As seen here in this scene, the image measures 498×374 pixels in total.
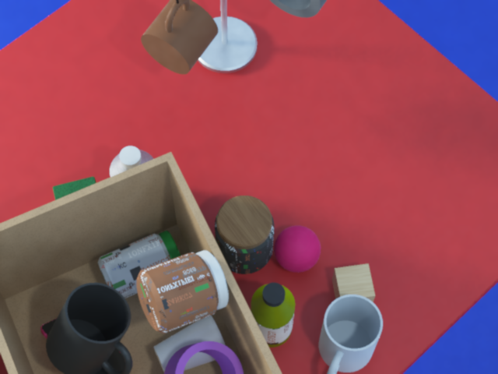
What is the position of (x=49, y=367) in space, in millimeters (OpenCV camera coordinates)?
(-287, 259, 1448)

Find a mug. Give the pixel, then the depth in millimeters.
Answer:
[180, 35], 1430 millimeters

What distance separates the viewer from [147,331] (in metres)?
1.47

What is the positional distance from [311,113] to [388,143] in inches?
5.26

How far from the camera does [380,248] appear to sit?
5.021 ft

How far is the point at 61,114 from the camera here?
162.7 centimetres

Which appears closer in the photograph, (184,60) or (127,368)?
(127,368)

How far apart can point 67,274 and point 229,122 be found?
14.00 inches

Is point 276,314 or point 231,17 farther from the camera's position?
point 231,17

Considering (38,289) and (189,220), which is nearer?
(189,220)

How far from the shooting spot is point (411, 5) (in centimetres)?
263.0

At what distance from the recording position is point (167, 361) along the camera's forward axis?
1397mm

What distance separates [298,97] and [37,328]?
552 mm

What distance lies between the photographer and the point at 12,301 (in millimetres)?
1489

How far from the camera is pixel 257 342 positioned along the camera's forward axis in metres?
1.24

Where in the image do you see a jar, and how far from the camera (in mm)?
[182,291], 1249 mm

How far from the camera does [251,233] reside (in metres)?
1.42

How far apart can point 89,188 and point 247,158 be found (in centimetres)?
34.1

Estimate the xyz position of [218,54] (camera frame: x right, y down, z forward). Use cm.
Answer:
(-5.1, -21.8, 166.0)
